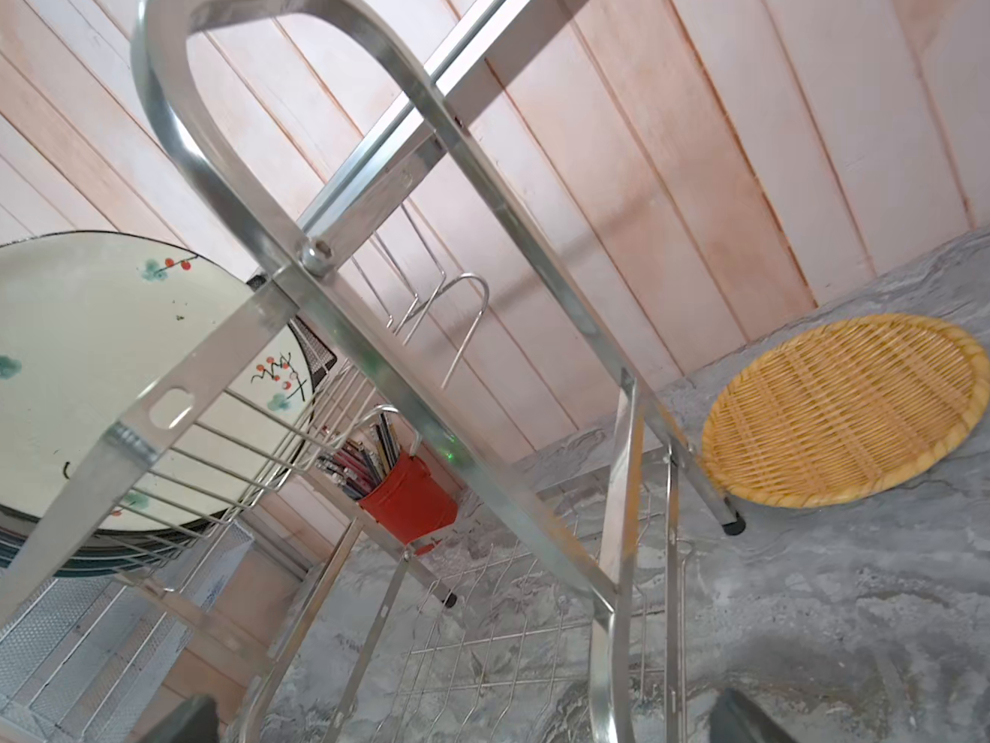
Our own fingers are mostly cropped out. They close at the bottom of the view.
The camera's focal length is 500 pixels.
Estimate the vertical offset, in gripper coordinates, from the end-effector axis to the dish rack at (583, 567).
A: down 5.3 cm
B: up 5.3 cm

A

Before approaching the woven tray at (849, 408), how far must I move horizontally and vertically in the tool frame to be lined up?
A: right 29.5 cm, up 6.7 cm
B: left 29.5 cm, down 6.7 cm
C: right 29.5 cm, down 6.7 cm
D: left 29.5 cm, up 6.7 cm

C

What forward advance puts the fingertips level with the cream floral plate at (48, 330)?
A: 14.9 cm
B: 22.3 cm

B

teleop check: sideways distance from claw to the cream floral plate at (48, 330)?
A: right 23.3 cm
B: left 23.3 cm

B

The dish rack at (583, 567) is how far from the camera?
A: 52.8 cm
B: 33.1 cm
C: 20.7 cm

C

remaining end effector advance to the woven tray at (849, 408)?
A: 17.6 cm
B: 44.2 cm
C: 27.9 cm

C

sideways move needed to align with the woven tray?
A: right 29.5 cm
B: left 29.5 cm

A

